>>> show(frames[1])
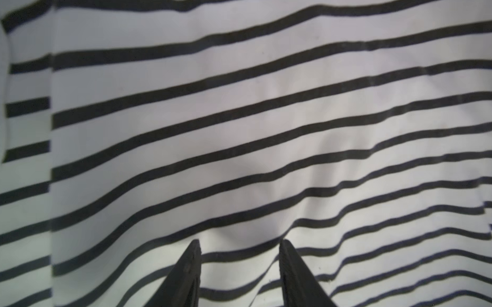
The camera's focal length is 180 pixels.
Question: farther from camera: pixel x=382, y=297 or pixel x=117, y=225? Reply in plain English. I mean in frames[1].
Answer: Pixel x=382, y=297 is farther.

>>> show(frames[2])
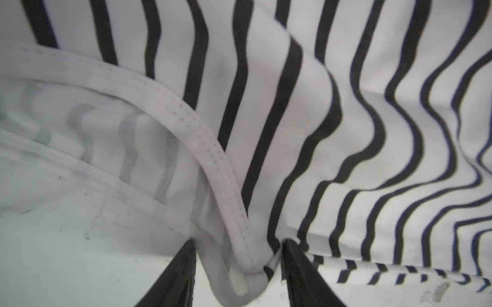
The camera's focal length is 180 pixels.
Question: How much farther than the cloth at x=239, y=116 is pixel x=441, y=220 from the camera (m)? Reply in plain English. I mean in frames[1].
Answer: I'd say 0.035 m.

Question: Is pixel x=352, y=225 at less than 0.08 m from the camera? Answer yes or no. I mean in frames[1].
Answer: No

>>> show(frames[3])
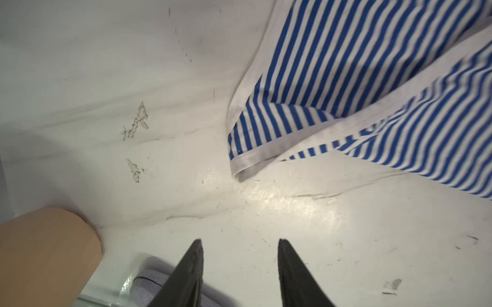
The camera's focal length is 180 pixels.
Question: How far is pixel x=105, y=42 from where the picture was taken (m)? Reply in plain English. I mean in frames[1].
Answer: Roughly 0.081 m.

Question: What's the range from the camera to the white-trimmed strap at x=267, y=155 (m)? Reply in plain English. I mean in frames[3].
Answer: 0.181 m or so.

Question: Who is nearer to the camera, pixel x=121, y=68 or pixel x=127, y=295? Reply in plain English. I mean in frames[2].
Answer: Pixel x=121, y=68, it seems.

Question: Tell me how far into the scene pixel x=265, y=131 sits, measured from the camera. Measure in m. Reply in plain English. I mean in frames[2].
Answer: It's about 0.080 m away.

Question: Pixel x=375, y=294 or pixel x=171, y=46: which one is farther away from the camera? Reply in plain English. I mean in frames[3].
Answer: Pixel x=375, y=294, by depth.

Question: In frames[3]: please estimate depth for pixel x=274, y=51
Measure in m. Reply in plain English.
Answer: It's about 0.154 m away.

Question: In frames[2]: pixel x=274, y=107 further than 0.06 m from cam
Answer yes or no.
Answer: Yes

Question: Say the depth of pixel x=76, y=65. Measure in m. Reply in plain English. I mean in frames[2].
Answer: Maybe 0.065 m.

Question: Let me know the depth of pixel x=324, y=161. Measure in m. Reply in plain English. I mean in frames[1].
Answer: I'd say 0.109 m.

